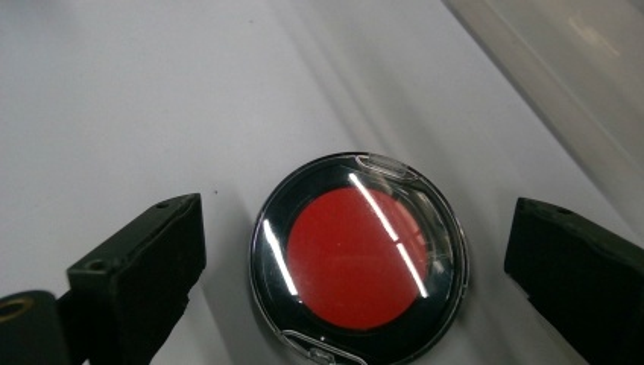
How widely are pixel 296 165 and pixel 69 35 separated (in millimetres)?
113

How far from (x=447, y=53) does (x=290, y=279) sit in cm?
10.3

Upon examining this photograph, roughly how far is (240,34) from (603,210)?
0.476 ft

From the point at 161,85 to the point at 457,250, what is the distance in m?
0.119

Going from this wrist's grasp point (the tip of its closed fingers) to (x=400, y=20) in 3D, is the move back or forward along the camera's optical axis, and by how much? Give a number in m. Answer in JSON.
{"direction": "forward", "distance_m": 0.022}

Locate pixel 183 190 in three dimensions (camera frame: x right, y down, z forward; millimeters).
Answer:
(-47, 3, 111)

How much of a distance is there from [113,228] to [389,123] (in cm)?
10.0

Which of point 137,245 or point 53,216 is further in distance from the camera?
point 53,216

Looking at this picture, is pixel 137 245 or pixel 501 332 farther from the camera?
pixel 501 332

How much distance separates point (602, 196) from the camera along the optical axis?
0.353 ft

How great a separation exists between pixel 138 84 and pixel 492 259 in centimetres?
14.0

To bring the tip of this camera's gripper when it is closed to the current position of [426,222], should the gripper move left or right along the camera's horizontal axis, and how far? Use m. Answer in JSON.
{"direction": "right", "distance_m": 0.022}

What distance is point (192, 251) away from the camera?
0.077 m

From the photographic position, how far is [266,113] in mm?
121

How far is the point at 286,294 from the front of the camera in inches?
3.60

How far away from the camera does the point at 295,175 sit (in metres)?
0.103

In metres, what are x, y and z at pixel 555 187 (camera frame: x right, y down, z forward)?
(0.078, 0.002, 0.109)

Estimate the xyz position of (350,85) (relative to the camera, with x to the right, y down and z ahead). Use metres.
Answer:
(0.011, -0.036, 0.124)

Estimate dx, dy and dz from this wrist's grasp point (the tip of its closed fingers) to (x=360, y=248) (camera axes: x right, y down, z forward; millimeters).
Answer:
(2, 13, -17)

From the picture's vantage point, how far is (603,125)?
11.6 cm

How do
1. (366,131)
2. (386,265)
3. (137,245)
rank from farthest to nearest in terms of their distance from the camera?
1. (366,131)
2. (386,265)
3. (137,245)

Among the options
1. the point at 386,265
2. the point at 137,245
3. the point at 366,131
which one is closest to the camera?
the point at 137,245

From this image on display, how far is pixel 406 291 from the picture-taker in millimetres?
91

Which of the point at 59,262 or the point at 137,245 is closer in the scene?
the point at 137,245

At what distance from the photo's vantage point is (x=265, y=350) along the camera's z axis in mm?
94

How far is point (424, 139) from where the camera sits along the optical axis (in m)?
0.116

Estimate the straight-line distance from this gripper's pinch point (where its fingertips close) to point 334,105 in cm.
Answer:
3.6
